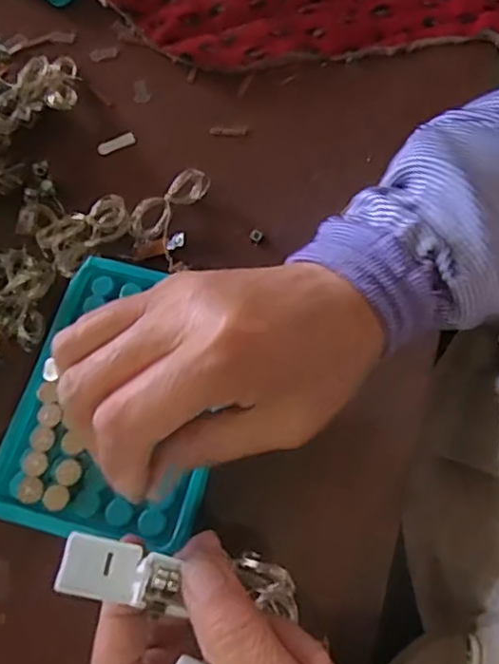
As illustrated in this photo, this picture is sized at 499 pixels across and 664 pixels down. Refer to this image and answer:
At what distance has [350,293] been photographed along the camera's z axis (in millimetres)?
249

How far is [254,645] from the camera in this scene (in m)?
0.212

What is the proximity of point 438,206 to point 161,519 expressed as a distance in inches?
7.28

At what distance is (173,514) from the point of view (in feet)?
0.946

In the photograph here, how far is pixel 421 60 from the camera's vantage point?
41.1 centimetres

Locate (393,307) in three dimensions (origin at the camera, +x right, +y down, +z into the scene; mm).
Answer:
(60, -10, 253)

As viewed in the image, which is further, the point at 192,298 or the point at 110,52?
the point at 110,52

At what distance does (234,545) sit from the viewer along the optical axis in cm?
30.8

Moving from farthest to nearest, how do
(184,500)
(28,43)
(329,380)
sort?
(28,43) > (184,500) > (329,380)

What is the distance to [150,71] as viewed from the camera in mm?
410

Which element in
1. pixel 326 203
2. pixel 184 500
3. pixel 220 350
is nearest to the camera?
pixel 220 350

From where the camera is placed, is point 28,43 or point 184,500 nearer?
point 184,500

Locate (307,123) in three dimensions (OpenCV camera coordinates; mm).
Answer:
(38, -136, 398)

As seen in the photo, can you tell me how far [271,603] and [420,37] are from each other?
0.363m

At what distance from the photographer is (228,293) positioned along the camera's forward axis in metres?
0.222

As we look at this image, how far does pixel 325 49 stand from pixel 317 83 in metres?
0.026

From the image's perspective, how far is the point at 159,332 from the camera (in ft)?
0.725

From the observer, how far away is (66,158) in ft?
1.282

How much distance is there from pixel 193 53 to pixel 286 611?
0.338m

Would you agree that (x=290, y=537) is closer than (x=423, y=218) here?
No

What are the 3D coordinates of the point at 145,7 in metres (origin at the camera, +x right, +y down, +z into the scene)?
(-0.071, -0.223, 0.418)

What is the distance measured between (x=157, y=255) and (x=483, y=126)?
188mm

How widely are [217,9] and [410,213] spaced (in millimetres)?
245
